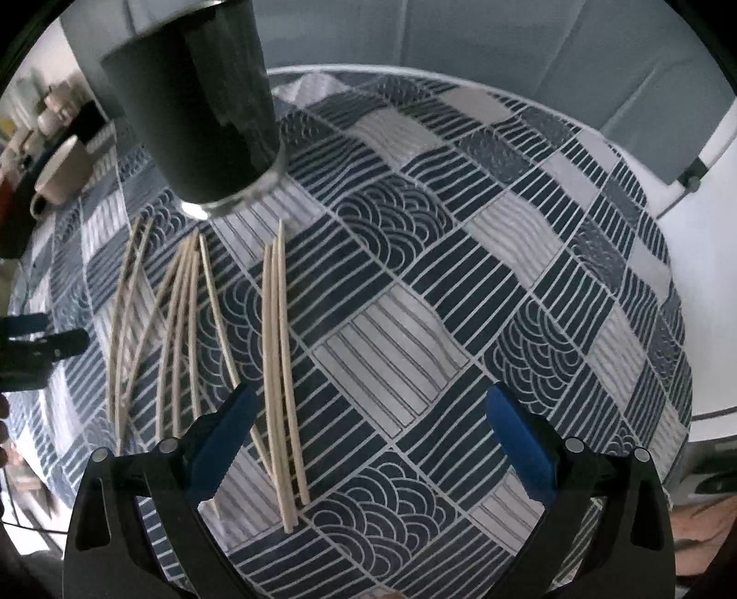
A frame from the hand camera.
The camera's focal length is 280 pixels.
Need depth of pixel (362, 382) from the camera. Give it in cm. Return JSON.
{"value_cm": 16.9}

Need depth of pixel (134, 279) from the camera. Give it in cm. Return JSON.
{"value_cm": 18.3}

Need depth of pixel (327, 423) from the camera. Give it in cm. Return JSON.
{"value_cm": 16.0}

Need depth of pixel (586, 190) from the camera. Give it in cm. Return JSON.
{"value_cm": 24.5}

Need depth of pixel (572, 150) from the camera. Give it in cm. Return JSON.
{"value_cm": 26.9}

